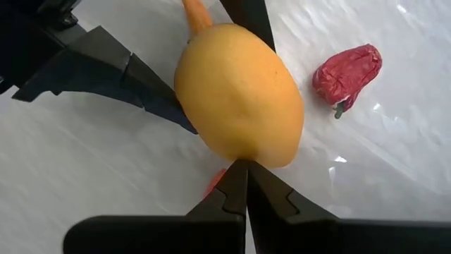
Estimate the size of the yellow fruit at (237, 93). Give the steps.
Actual size ≈ 7.4 cm
Endpoints: (197, 32), (284, 165)
Size in the image = √((284 - 197)² + (165 - 32)²) = 159 px
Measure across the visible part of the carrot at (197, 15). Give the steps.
Actual size ≈ 1.3 cm
Endpoints: (187, 18), (208, 13)
Size in the image = √((208 - 187)² + (18 - 13)²) = 22 px
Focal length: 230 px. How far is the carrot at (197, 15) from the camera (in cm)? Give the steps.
Depth = focal length × actual size / size in the image = 230 × 1.3 / 22 = 13.6 cm
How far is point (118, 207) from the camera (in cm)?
14.6
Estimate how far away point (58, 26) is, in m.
0.088
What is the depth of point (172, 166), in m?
0.146
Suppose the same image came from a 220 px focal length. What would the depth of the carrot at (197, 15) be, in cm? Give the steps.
Depth = focal length × actual size / size in the image = 220 × 1.3 / 22 = 13.0 cm
